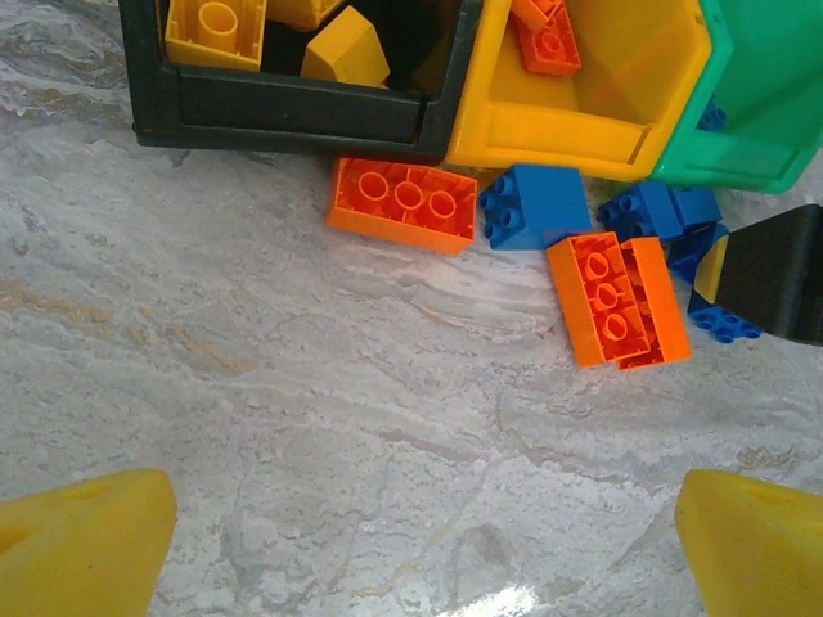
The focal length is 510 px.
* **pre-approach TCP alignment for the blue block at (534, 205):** right 2.0 inches, up 0.6 inches
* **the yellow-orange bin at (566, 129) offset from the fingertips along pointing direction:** 7.1 inches
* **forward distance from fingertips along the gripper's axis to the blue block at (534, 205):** 6.4 inches
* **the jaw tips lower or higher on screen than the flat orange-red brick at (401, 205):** lower
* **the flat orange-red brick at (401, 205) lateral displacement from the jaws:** left 0.4 inches
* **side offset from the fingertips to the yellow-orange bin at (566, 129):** right 2.6 inches
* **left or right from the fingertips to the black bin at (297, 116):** left
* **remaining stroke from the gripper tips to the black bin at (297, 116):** 5.3 inches
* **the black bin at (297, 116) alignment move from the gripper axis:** left 1.9 inches, up 2.2 inches
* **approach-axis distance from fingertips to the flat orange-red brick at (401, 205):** 5.8 inches
